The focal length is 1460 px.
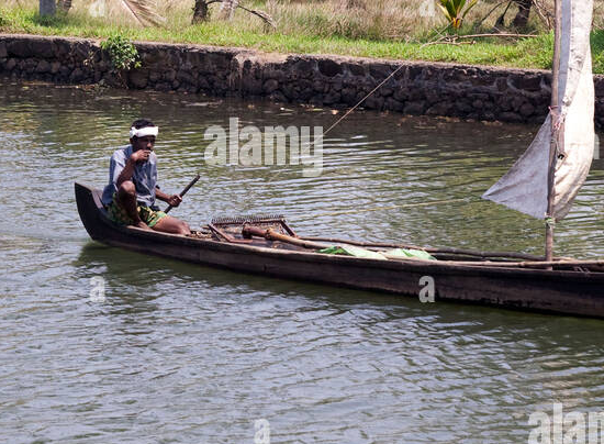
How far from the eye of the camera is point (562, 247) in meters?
14.4

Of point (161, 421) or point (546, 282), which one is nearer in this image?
point (161, 421)

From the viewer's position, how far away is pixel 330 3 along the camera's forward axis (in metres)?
29.6

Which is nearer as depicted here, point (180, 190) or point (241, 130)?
point (180, 190)

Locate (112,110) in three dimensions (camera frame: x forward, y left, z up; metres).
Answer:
(24.30, 3.17, 1.87)

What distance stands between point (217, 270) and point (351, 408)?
3.74m

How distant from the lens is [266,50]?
84.7 feet

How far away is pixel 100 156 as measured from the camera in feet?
64.4

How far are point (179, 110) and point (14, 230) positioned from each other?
935cm

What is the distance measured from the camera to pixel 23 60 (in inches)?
1102

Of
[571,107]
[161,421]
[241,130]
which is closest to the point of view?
[161,421]

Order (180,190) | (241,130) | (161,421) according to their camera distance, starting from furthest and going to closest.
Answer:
(241,130) → (180,190) → (161,421)

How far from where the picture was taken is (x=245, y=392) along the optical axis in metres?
10.1

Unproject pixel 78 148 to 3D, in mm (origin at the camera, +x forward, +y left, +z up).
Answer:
(20240, 3116, 1018)

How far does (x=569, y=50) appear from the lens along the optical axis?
11.0m

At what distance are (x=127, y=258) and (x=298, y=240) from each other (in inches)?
76.3

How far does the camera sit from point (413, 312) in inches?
477

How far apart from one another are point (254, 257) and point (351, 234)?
230cm

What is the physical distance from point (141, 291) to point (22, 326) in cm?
148

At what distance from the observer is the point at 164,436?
9198 mm

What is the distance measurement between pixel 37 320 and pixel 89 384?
5.84 ft

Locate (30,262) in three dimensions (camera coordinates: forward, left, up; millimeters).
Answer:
(13835, 2590, -382)
